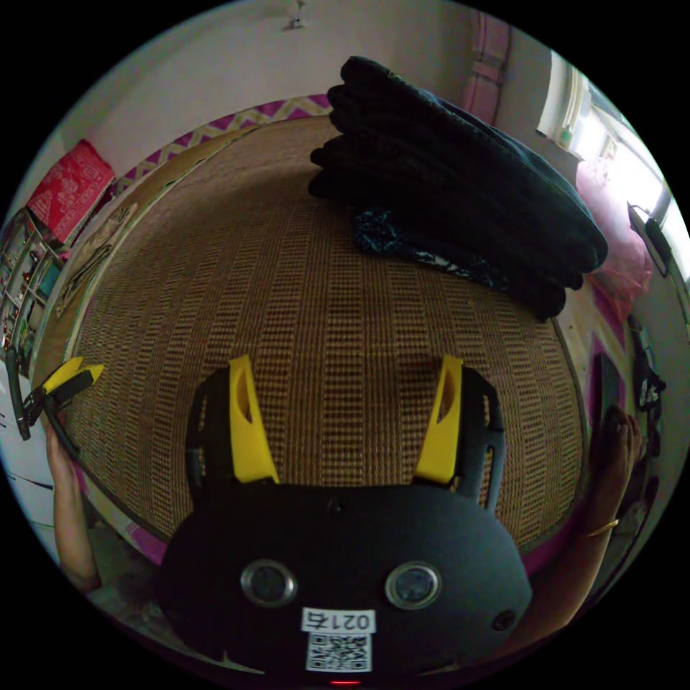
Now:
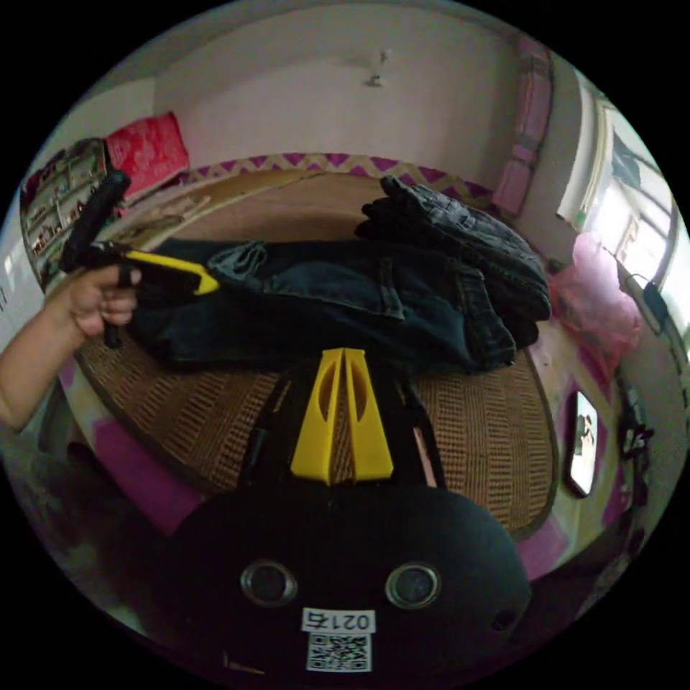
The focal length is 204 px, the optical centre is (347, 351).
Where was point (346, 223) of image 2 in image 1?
[295, 179]
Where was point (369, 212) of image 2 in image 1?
[320, 160]
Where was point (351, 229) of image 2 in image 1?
[302, 187]
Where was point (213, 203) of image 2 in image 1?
[140, 209]
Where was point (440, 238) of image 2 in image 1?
[439, 184]
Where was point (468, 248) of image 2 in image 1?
[482, 195]
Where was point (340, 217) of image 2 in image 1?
[286, 173]
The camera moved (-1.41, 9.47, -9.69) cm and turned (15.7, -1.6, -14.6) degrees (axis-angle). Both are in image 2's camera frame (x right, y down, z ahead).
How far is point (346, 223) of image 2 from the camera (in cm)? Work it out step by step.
In image 1: (295, 179)
Lens distortion: too large to triangulate
Estimated depth: about 55.0 cm
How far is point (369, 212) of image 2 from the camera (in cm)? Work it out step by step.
In image 1: (320, 160)
Lens distortion: too large to triangulate
Estimated depth: about 37.3 cm
